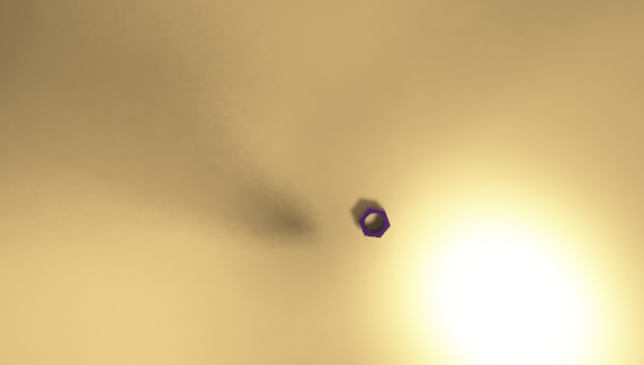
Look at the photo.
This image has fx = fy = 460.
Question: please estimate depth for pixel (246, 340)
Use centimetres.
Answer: Roughly 16.9 centimetres.

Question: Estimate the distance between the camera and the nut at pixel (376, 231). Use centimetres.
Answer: Roughly 15.9 centimetres.

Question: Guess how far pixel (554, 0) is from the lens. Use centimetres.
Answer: Roughly 14.9 centimetres.

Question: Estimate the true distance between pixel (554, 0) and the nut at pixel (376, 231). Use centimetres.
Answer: Roughly 9.8 centimetres.

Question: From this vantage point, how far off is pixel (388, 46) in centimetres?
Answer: Roughly 15.2 centimetres.

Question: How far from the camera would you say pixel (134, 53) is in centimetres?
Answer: Roughly 15.4 centimetres.

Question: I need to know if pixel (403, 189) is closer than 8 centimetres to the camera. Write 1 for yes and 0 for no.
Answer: 0

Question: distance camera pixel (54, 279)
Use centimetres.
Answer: Roughly 16.6 centimetres.

